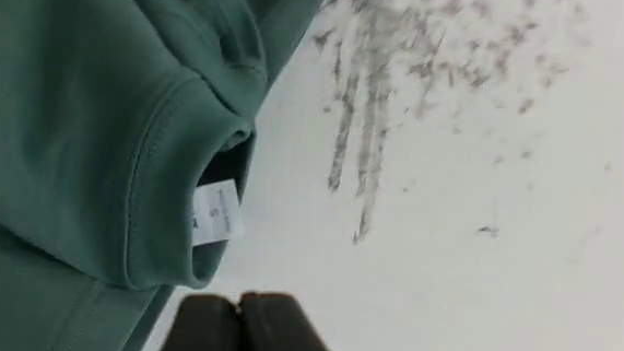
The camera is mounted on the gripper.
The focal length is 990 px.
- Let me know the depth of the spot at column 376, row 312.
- The depth is 0.369 metres.
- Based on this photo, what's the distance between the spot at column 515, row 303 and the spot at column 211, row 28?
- Close to 0.149 metres.
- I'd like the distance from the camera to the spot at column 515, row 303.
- Roughly 0.373 metres from the viewpoint.
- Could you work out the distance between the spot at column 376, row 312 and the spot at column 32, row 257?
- Around 0.125 metres.
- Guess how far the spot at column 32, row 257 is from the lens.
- The depth is 0.338 metres.
